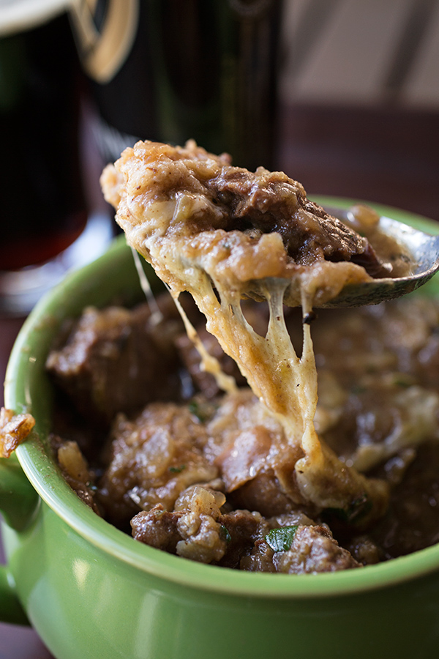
> Edge to edge, how wide is the chunk of beef seen at (x=115, y=362)? (in mm)
36 mm
> Say the depth of the chunk of beef seen at (x=115, y=362). (in mm)
300 mm
